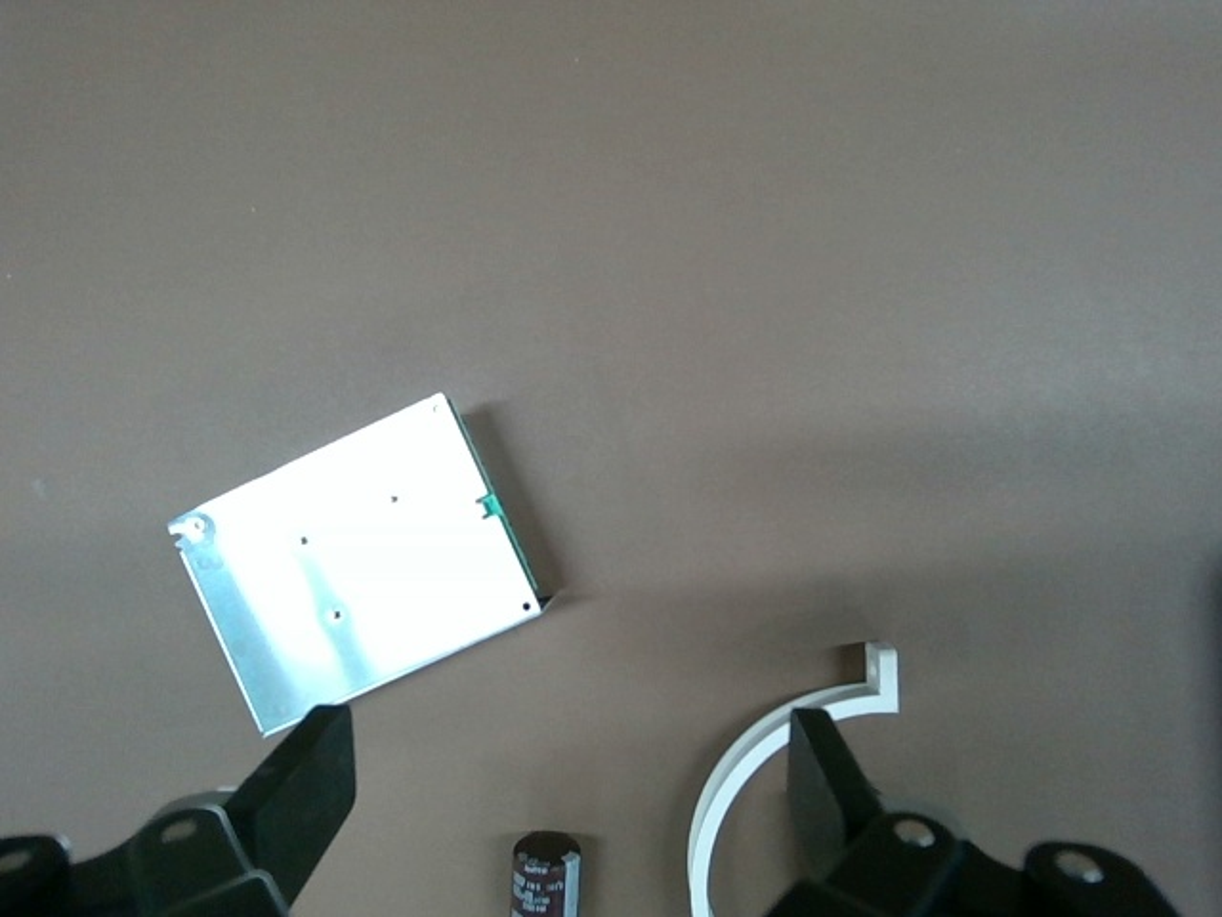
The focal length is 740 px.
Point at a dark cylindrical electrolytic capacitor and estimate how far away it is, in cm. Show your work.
Location: (545, 854)
Edges: (514, 874), (577, 874)
Size in pixels = 577 - 514 = 63 px
True size ≈ 2.7 cm
Distance from the camera = focal length × true size / size in pixels = 740 × 2.7 / 63 = 31.7 cm
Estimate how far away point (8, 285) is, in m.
0.348
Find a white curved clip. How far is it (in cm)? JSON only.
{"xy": [875, 696], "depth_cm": 30.4}
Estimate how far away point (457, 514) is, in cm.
30.0
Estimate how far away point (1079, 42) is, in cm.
32.3
